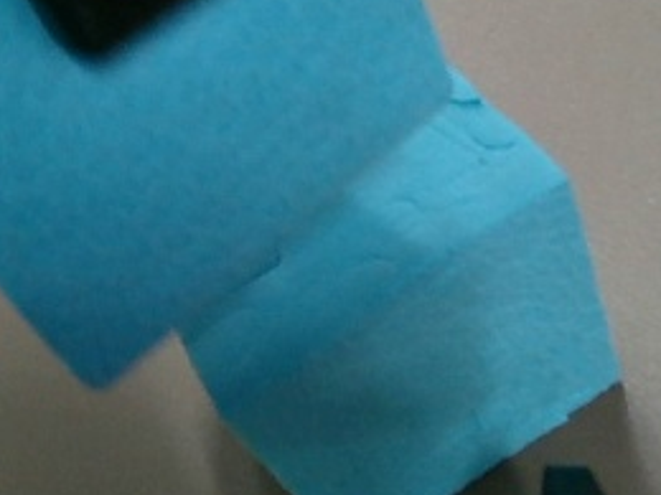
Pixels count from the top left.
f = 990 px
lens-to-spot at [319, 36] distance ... 12.2 centimetres.
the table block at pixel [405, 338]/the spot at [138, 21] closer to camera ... The spot at [138, 21].
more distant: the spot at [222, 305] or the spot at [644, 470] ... The spot at [644, 470].
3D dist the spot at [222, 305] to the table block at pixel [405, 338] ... 2.9 centimetres.
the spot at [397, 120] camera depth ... 13.4 centimetres.
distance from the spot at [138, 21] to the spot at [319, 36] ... 2.6 centimetres.
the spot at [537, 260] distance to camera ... 15.6 centimetres.
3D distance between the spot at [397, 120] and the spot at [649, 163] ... 10.5 centimetres.
